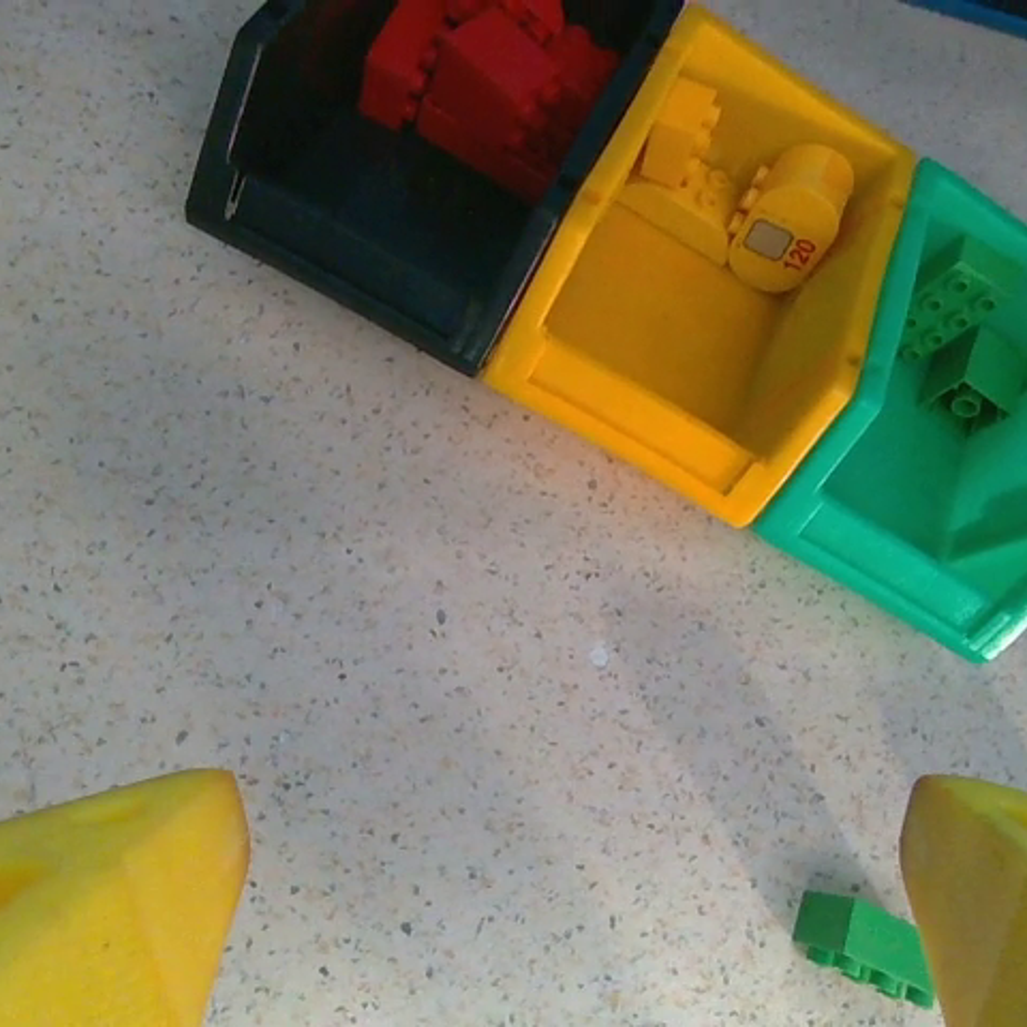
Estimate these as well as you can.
In which direction, left or right, would the green lego seen at x=848, y=936 travel across the frame if it were brought toward the middle?
left
If the camera turned away from the green lego seen at x=848, y=936 by mistake, from which edge of the view would the green lego seen at x=848, y=936 leave, left or right?
right
